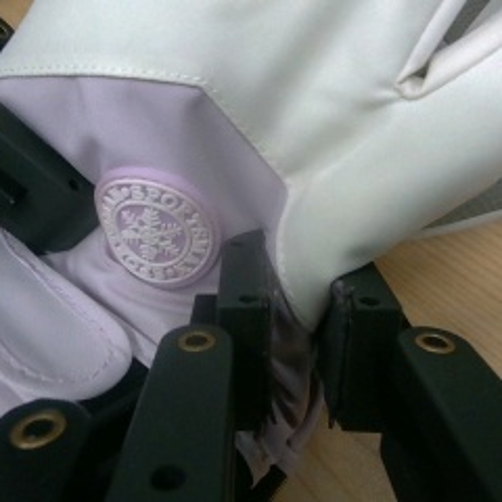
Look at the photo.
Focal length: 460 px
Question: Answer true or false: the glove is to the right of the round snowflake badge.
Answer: True.

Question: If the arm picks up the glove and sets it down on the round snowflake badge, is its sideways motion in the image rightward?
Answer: No.

